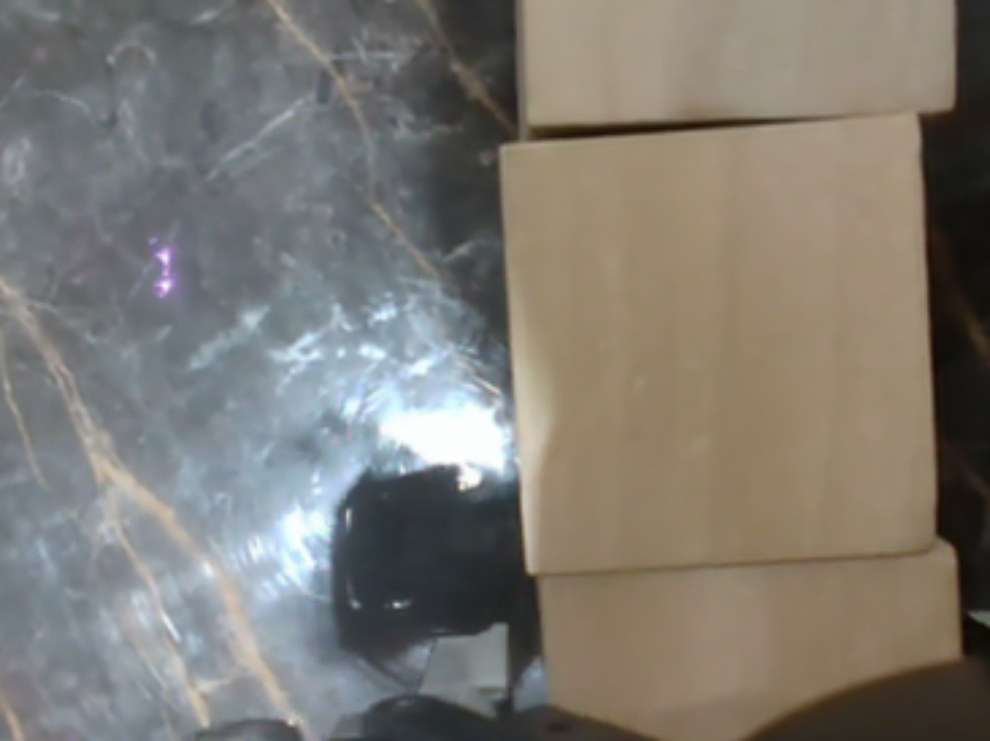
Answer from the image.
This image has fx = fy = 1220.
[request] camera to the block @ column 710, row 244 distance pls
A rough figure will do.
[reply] 17 cm
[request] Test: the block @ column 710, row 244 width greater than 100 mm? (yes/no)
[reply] no
